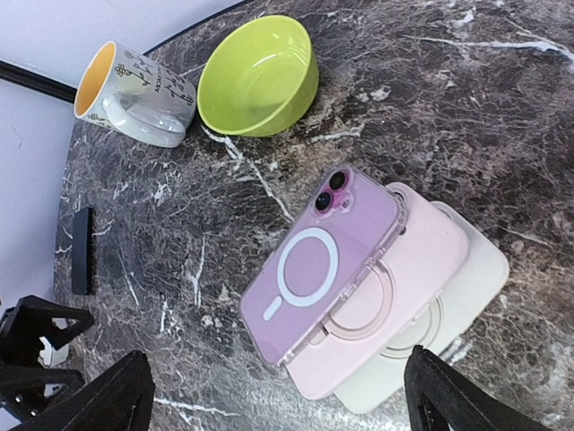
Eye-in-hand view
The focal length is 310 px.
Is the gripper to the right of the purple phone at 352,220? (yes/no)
No
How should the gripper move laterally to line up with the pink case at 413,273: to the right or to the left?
Right
